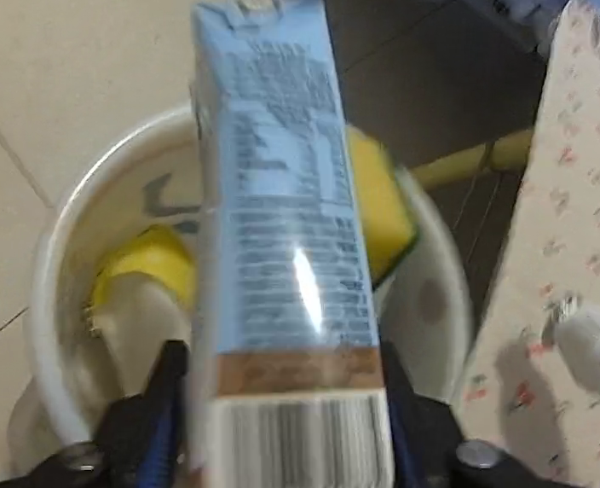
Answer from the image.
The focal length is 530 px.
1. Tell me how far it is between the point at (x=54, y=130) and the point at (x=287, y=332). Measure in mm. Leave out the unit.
498
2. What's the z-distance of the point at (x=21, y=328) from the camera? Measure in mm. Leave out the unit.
425
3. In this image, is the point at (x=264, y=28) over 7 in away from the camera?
No.
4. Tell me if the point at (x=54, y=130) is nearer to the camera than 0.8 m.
Yes.
